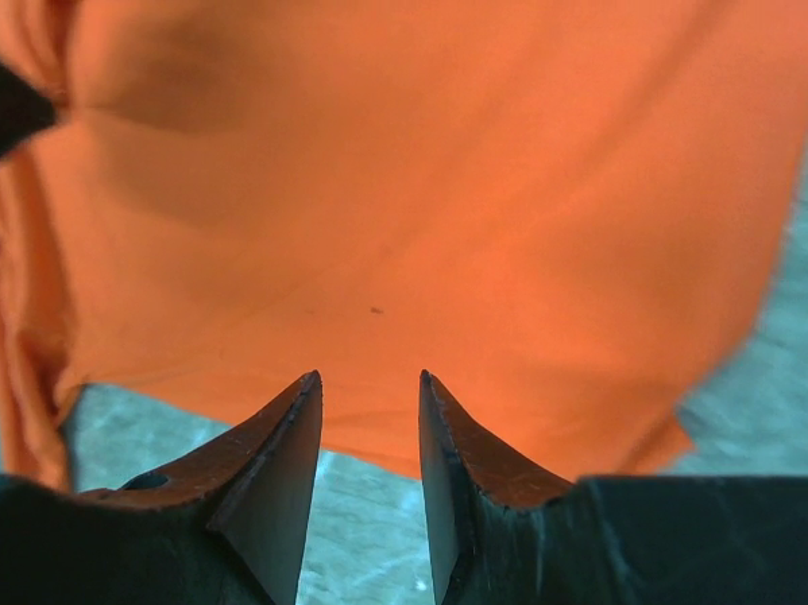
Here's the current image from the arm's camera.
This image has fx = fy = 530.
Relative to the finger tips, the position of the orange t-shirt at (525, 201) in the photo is higher.
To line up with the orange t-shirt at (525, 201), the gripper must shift right.
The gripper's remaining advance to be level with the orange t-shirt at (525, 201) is 11 cm.
